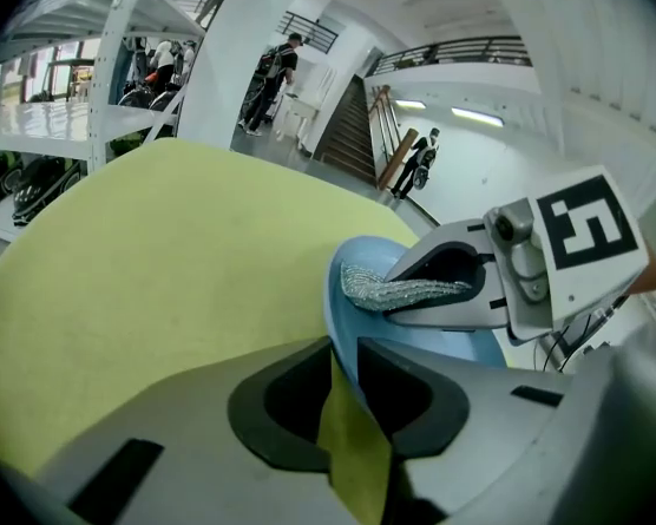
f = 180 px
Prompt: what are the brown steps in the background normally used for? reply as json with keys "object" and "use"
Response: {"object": "stairs", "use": "walking up or down between floors"}

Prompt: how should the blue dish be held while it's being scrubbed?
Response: grip its rim firmly

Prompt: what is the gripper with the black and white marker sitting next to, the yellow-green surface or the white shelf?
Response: the yellow-green surface

Prompt: What's the camera depth reading for the point at (277, 276)?
Response: The point at (277, 276) has a depth from the camera of 17.0cm.

